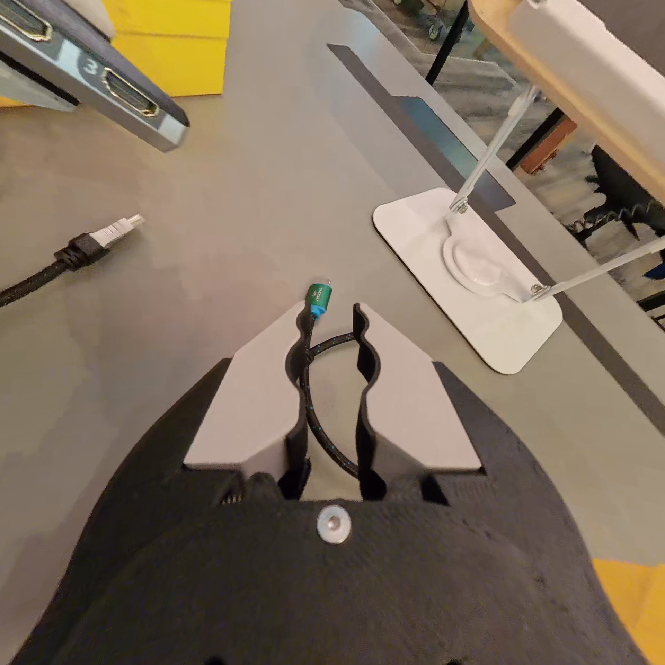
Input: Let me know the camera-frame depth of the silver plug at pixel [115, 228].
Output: ~190mm
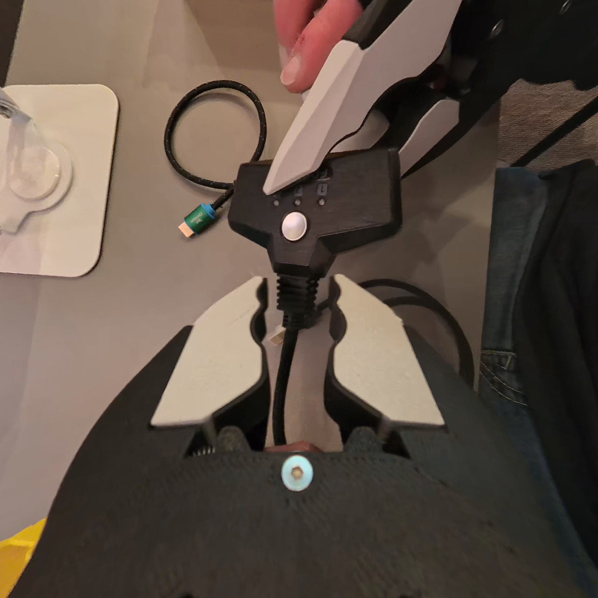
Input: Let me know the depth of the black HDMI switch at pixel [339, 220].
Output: ~119mm
